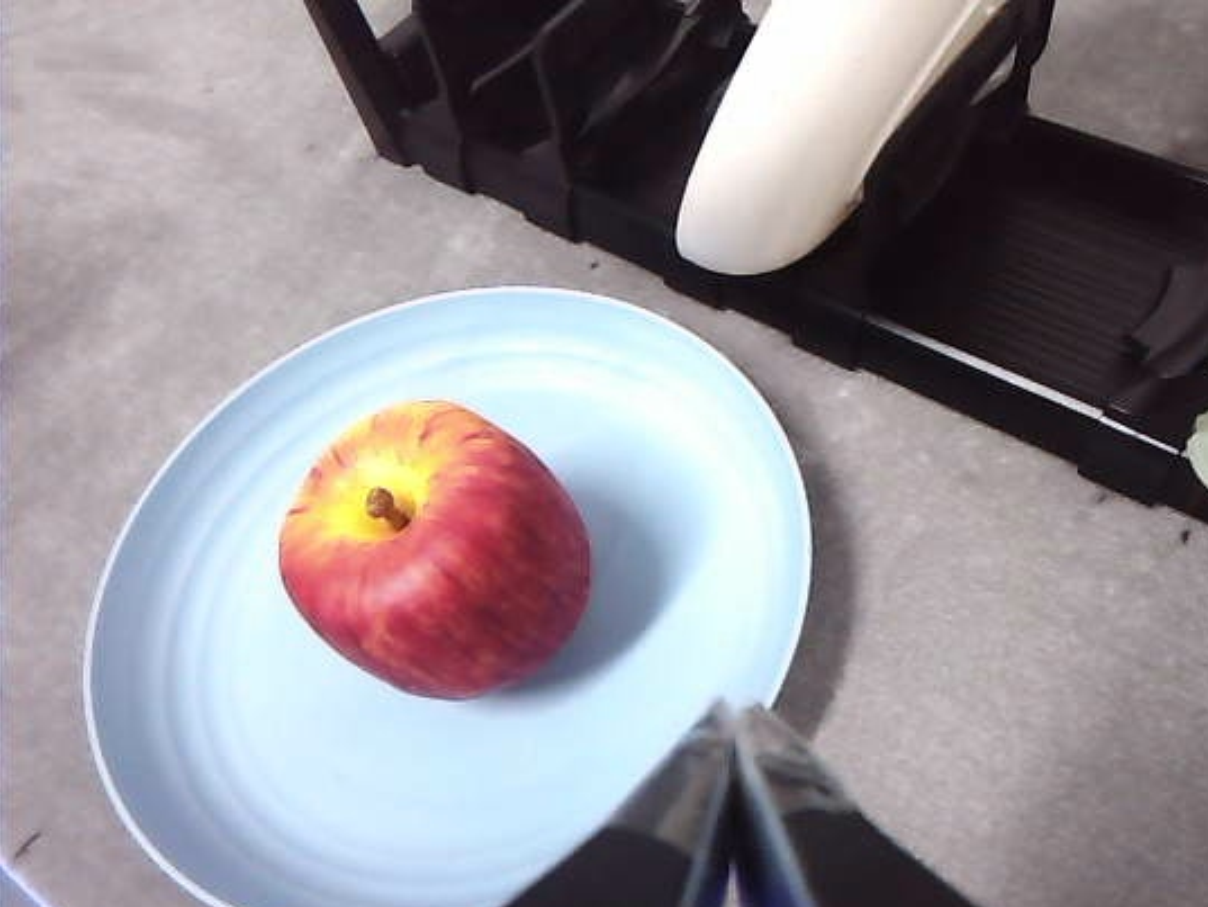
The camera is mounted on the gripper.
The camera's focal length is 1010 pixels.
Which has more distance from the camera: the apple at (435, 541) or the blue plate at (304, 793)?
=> the blue plate
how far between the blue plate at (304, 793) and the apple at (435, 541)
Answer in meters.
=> 0.094 m
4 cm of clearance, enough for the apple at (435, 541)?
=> nope
